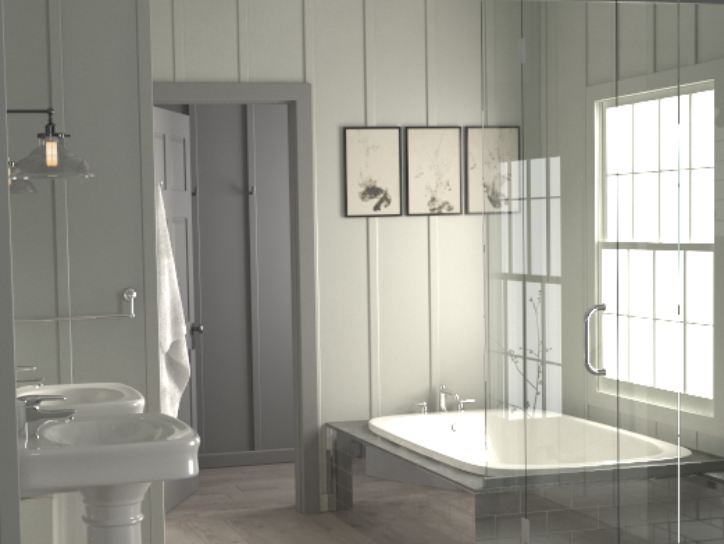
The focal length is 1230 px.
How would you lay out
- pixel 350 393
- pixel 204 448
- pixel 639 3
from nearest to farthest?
pixel 639 3 < pixel 350 393 < pixel 204 448

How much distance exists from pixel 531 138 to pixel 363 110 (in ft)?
6.82

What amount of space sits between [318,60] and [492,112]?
5.94 feet

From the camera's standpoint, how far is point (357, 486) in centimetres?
595

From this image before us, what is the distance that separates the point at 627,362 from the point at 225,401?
399 centimetres

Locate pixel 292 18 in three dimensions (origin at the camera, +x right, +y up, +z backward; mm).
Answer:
(-351, 1272, -6221)

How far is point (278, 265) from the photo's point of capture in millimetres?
7607

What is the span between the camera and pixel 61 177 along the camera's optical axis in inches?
130

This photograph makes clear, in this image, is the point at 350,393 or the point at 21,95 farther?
the point at 350,393

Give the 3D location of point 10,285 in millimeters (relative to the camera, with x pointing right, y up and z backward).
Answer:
(-892, -34, -3046)

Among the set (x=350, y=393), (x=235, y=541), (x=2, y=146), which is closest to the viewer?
(x=2, y=146)

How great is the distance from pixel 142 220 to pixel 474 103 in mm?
2313

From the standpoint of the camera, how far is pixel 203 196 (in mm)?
7416

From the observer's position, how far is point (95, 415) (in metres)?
4.11

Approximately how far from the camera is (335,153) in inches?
249

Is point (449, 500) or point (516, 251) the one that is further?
point (449, 500)

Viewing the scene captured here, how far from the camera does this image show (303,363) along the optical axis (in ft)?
20.6

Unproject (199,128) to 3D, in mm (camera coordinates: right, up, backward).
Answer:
(-981, 867, -7393)

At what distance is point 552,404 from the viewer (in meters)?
4.33

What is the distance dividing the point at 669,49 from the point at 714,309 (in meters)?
0.76

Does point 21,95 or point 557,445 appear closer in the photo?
point 557,445

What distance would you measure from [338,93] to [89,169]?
128 inches

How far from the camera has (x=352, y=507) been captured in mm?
6032
